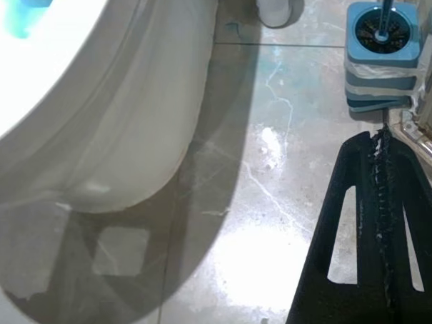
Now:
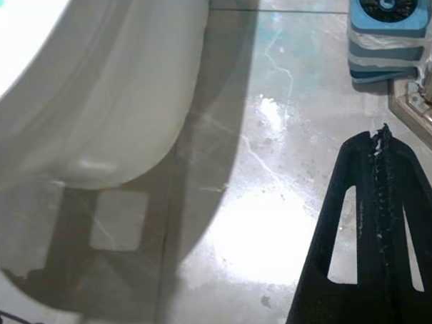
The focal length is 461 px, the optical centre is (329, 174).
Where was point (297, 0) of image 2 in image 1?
[297, 35]
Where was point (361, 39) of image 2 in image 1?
[357, 69]
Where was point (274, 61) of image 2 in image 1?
[275, 92]
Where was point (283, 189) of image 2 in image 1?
[283, 213]
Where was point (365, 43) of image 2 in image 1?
[361, 73]
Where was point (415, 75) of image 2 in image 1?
[408, 104]
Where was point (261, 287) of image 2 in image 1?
[260, 310]
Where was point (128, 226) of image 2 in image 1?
[131, 249]
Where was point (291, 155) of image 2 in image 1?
[291, 181]
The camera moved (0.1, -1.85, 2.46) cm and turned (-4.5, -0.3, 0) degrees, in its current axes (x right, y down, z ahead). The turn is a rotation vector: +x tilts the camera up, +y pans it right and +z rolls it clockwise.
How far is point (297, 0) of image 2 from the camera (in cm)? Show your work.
Match in image 1: (297, 35)
Lens distortion: small
With the camera's turn undone = (297, 35) rotated by (4.5, 0.3, 0) degrees = (299, -5)
Parallax in y = -5 − 0 = -5 px, too small to triangulate
Estimated depth ≈ 78.9 cm
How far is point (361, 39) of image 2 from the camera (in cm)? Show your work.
Match in image 1: (357, 69)
Lens distortion: small
With the camera's turn undone = (357, 69) rotated by (4.5, 0.3, 0) degrees = (360, 30)
Parallax in y = 30 − 39 = -9 px, too small to triangulate
Estimated depth ≈ 60.3 cm
